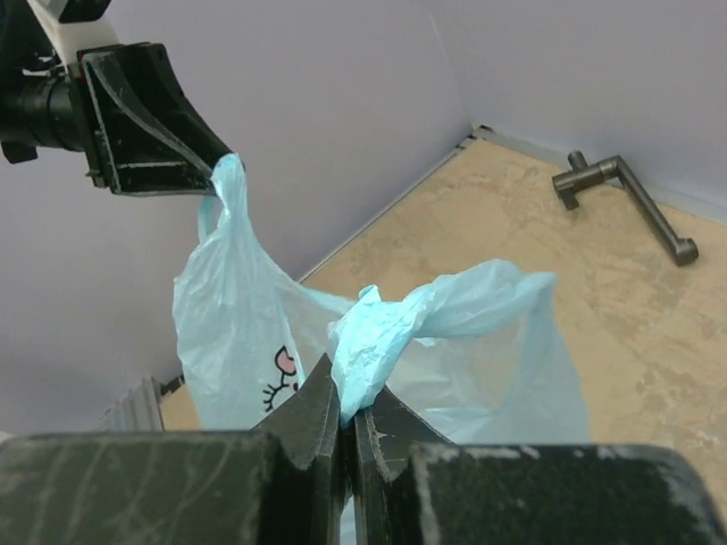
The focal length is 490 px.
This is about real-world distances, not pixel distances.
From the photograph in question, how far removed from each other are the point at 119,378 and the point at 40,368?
120 millimetres

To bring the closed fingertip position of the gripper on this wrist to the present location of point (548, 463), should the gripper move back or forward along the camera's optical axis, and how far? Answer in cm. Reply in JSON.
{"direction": "back", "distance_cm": 11.5}

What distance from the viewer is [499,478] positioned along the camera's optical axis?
32 millimetres

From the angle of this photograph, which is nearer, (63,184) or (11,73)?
(11,73)

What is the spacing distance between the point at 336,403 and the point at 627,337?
0.495 meters

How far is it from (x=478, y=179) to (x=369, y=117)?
20.8 centimetres

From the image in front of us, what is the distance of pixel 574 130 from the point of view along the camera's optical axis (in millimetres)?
696

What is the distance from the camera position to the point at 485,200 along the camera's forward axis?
0.748 metres

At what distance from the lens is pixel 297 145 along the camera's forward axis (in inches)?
30.95

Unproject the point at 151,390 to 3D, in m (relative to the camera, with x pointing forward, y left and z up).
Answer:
(0.825, 0.360, -0.199)

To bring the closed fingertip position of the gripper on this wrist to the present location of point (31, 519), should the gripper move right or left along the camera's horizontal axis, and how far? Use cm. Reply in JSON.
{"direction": "left", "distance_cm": 1.6}

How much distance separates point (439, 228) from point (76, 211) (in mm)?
521

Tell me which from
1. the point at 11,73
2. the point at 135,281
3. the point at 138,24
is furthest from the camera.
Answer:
the point at 135,281

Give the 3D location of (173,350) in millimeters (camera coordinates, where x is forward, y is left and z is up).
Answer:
(847, 331, -135)

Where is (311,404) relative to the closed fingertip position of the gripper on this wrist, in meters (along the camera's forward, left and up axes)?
(-0.050, 0.006, 0.002)

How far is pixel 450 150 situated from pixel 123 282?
0.616 meters

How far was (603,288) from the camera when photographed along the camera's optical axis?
557mm

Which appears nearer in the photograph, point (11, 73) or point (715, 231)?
point (11, 73)

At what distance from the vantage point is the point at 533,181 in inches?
28.55

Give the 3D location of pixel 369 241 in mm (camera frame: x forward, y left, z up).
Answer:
(816, -10, 51)

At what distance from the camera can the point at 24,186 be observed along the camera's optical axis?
2.080 ft

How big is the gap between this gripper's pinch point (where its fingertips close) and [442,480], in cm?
11.7

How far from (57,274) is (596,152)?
785 millimetres

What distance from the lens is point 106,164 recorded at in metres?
0.357

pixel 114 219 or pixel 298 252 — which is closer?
pixel 114 219

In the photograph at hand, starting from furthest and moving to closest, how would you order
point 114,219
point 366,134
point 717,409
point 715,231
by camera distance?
point 366,134 > point 114,219 > point 715,231 > point 717,409

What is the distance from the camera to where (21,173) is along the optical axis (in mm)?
625
